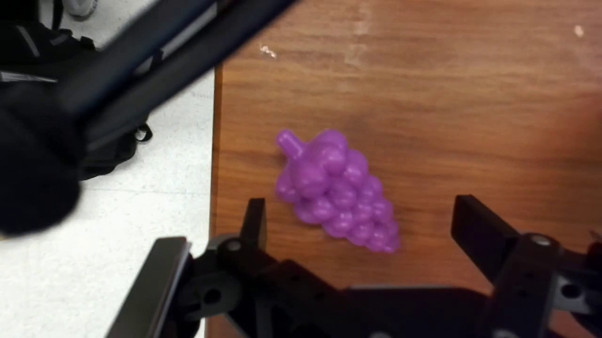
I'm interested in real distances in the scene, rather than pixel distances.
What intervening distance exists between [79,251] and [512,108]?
101.4cm

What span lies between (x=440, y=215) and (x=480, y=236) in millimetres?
43

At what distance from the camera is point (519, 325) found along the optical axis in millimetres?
72

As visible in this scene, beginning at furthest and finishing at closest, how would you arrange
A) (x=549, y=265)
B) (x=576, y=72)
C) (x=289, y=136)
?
1. (x=576, y=72)
2. (x=289, y=136)
3. (x=549, y=265)

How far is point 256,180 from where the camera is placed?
18.3 cm

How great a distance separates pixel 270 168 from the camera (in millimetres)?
182

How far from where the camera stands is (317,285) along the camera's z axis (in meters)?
0.087

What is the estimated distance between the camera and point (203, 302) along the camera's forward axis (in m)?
0.112

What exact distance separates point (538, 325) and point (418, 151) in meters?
0.116

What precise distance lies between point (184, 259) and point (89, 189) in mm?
940

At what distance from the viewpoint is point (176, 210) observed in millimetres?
875

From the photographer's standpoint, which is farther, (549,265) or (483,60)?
(483,60)

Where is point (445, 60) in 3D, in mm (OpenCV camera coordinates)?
(74, -56, 177)

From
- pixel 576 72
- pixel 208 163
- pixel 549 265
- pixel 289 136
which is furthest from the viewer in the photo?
pixel 208 163

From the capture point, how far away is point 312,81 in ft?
0.591

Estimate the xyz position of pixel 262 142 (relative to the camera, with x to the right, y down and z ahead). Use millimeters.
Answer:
(-21, -15, 182)

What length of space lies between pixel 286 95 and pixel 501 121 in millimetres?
111

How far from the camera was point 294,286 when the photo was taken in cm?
8.7

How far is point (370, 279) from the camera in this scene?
184 millimetres

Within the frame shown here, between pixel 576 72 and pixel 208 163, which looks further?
pixel 208 163

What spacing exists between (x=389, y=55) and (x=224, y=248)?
0.421 feet

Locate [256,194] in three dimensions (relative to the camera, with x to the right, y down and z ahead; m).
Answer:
(-0.024, 0.013, 0.183)

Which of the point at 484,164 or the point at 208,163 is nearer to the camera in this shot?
the point at 484,164
